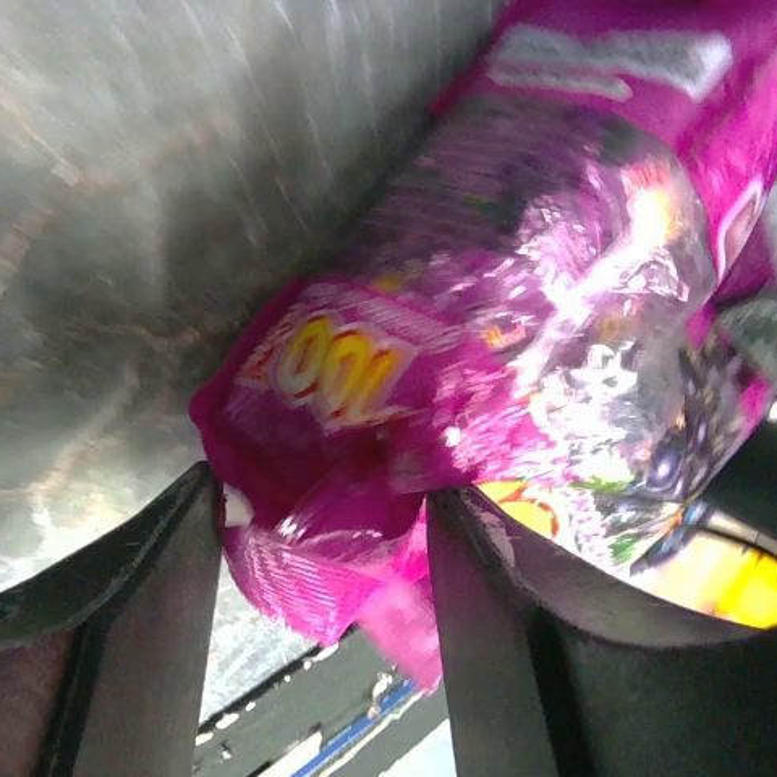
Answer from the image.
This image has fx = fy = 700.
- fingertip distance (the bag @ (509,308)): 5.2cm
